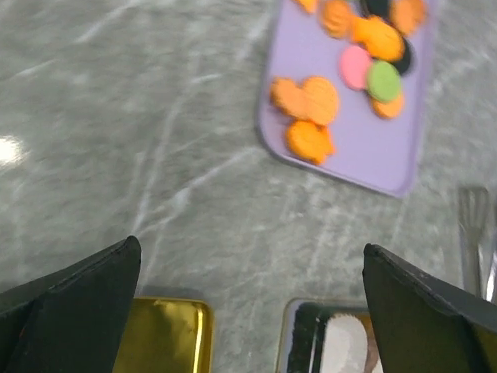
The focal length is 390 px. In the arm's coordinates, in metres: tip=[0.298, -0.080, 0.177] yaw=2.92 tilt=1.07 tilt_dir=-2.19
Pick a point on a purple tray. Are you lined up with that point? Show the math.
Purple tray: pixel (377, 156)
Going straight down, the gripper lands at: (128, 238)
Offset right in the image ≈ 0.267 m
Offset up in the image ≈ 0.090 m
Image right, in the arm's axes = (cos(yaw), sin(yaw)) = (cos(2.92), sin(2.92)) = (-0.976, 0.220)
Image up, in the arm's axes = (-sin(yaw), cos(yaw)) = (-0.220, -0.976)
Move = offset right × image right + offset up × image up = 0.267 × (-0.976, 0.220) + 0.090 × (-0.220, -0.976) = (-0.280, -0.029) m
New position = tip + move = (0.298, -0.080) + (-0.280, -0.029) = (0.018, -0.109) m
Distance to move = √((-0.280)² + (-0.029)²) = 0.281 m
Lined up (within 0.02 m)? 0.281 ≥ 0.02, so no
